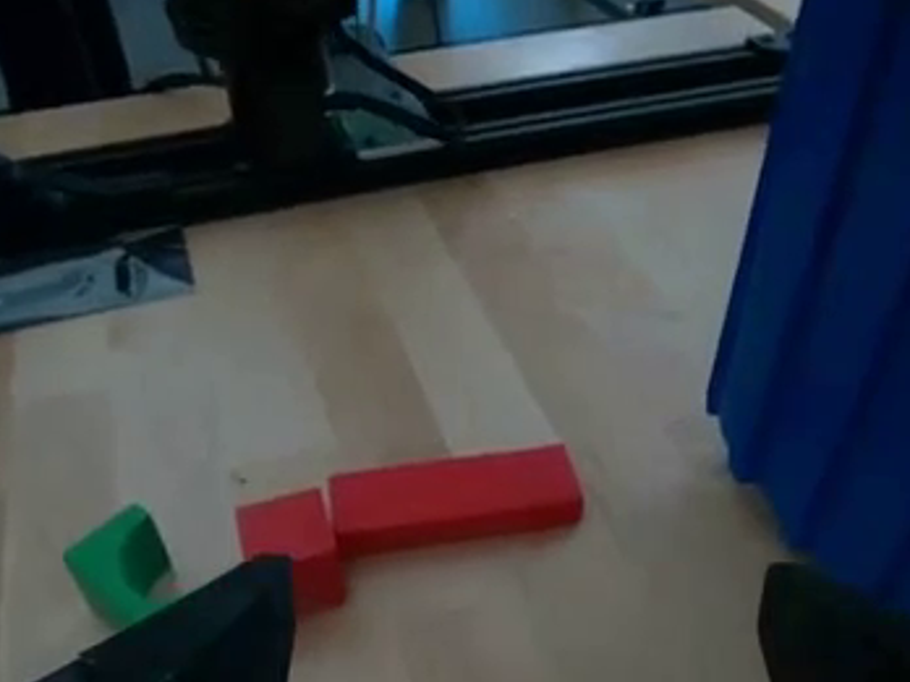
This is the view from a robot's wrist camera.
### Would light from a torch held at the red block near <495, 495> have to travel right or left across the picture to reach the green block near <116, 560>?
left

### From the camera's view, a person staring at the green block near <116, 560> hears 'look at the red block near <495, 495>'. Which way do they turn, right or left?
right

